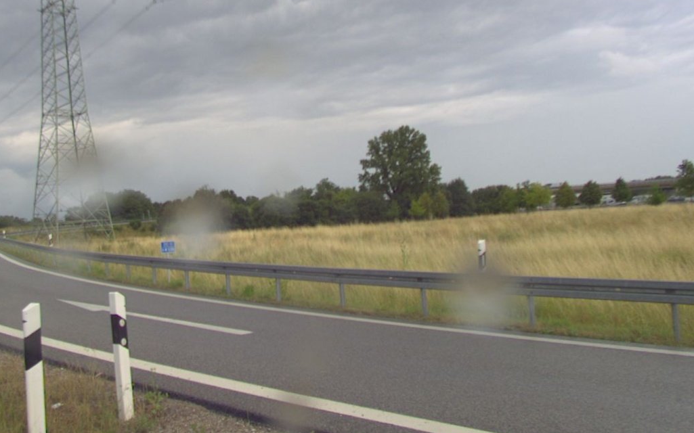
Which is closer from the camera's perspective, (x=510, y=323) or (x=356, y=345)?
(x=356, y=345)

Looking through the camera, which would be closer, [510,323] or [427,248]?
[510,323]

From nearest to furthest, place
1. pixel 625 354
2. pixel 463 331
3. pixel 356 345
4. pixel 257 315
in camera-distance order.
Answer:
pixel 625 354, pixel 356 345, pixel 463 331, pixel 257 315

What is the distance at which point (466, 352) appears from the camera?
8.47 metres

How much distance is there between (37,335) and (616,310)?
1035 centimetres

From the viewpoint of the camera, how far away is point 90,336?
31.3 ft

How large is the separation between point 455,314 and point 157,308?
20.0 feet

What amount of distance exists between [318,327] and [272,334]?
966 mm

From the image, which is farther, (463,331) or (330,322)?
(330,322)

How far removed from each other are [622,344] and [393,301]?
24.6 ft

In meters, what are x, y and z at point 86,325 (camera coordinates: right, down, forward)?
(-4.41, 1.80, 10.94)

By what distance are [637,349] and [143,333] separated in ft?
22.2

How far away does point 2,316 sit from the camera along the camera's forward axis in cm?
1193

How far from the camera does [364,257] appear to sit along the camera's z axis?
94.9 feet

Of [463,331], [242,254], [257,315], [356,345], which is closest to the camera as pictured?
[356,345]

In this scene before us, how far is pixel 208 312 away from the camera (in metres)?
12.9

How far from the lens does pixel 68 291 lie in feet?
57.5

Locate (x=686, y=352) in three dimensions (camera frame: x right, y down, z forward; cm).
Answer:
(410, 163, 896)

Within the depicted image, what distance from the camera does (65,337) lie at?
9.20m

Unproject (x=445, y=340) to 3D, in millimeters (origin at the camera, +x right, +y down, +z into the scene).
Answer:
(1330, 1674, 9597)

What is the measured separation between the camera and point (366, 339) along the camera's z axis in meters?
9.53

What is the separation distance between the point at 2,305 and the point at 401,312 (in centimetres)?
846

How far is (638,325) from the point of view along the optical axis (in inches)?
425
